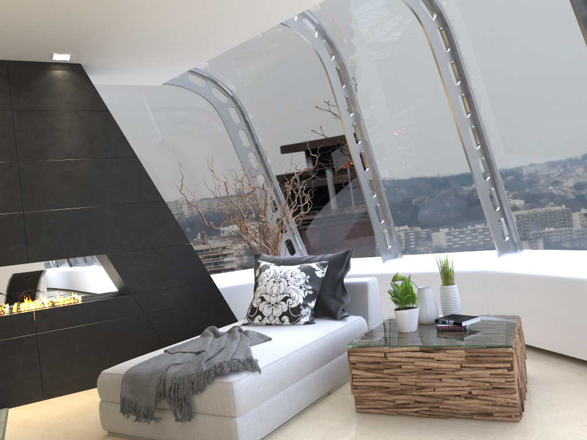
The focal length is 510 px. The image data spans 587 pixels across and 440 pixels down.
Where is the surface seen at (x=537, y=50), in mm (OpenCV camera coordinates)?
(1771, -1234, 3692)

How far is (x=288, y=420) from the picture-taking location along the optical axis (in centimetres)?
312

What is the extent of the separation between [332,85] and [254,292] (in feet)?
7.31

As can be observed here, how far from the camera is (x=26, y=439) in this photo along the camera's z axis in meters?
3.39

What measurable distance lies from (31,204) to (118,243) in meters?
0.79

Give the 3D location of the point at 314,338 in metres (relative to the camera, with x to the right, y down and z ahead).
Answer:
(0.15, 0.82, 3.52)

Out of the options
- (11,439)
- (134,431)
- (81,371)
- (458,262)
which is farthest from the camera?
(458,262)

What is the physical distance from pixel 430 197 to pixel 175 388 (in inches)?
130

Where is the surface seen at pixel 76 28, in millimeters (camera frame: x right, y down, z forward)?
(-1659, -1462, 3888)

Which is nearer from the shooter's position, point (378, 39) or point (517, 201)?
point (517, 201)

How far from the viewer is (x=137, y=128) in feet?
18.8

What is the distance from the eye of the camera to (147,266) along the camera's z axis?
15.6 ft

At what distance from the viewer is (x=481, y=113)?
4502mm

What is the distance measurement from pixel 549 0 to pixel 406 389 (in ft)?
9.00

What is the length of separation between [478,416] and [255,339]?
147 cm

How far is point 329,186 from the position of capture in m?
5.90

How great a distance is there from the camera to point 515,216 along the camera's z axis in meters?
4.63

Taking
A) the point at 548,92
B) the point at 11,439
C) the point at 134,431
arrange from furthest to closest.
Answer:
the point at 548,92 > the point at 11,439 > the point at 134,431

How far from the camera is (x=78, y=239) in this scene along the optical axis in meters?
4.49

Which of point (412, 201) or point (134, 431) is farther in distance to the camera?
point (412, 201)

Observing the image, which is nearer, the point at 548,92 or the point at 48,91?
the point at 548,92

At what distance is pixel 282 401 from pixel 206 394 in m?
0.50

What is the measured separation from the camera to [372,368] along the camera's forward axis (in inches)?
122
